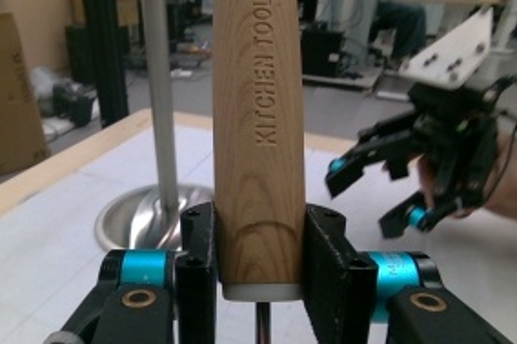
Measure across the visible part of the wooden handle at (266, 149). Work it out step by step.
True size ≈ 2.3 cm
Edge pixels: (216, 151), (303, 149)
Size in pixels = √((303 − 216)² + (151 − 149)²) = 87 px
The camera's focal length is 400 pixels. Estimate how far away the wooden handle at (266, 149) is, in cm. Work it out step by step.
Distance from the camera = focal length × true size ÷ size in pixels = 400 × 2.3 ÷ 87 = 10.6 cm
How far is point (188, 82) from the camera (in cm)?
310.3
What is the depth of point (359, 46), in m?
3.090
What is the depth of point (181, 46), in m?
3.646
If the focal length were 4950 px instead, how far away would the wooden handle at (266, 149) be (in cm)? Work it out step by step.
Distance from the camera = focal length × true size ÷ size in pixels = 4950 × 2.3 ÷ 87 = 130.9 cm
